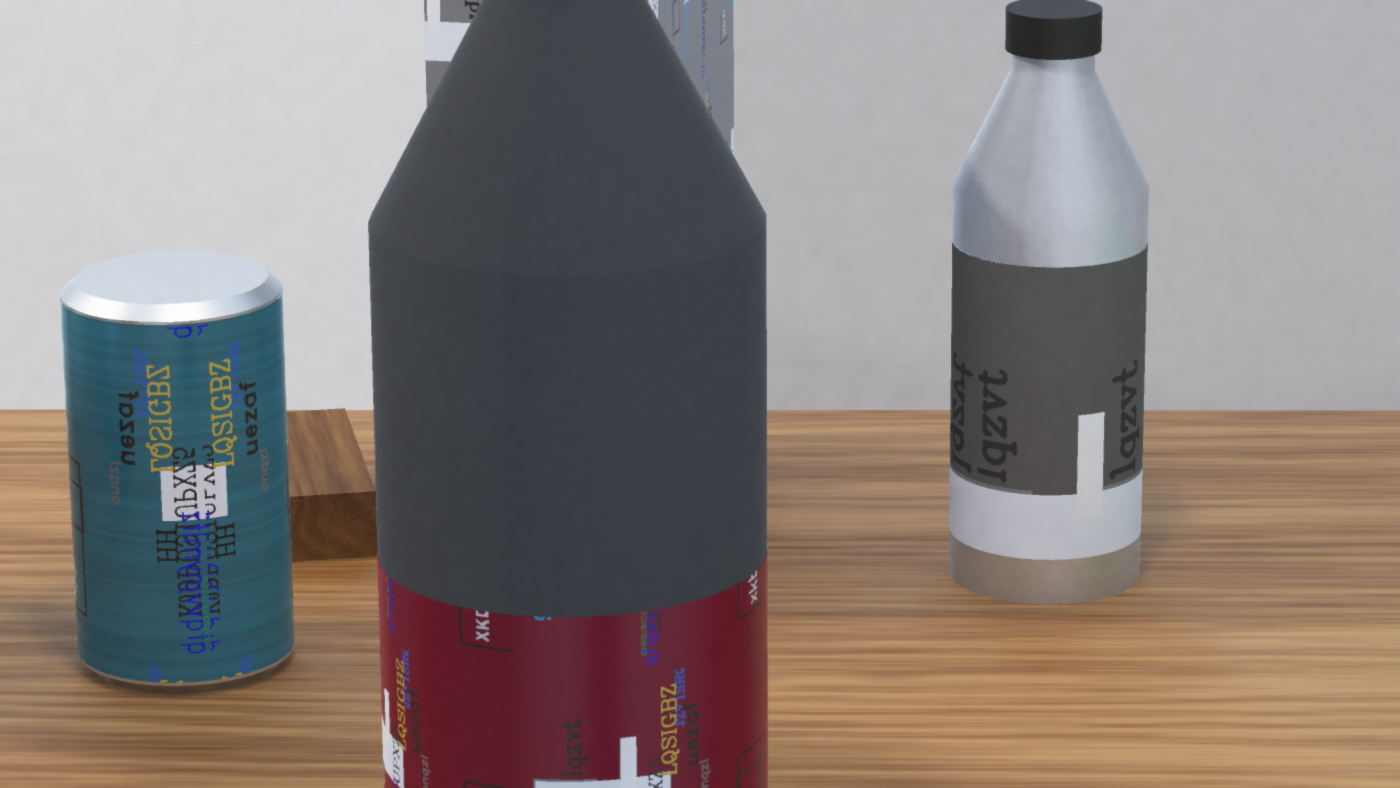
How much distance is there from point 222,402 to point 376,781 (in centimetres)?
12.5

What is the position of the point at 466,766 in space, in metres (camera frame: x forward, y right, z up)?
(1.005, -0.052, -0.082)

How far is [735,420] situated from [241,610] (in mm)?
402

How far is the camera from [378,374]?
100.3 cm

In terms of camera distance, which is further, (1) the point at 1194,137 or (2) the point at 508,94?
(1) the point at 1194,137

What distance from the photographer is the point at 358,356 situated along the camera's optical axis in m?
2.515

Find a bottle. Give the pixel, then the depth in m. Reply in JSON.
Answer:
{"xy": [1048, 327], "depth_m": 1.412}

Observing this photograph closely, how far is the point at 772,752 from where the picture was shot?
1.324 metres

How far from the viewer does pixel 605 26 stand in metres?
0.976

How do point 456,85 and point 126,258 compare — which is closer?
point 456,85

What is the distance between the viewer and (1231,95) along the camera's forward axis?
4334 millimetres

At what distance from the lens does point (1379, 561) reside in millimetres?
1476

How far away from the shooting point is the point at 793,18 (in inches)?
161.01

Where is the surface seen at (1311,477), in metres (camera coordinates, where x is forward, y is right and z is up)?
(1.558, 0.209, -0.029)

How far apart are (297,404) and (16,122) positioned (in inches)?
8.61

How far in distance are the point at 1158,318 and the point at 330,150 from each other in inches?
78.40

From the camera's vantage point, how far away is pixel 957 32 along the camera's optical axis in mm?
4174

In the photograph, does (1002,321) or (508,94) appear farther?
(1002,321)
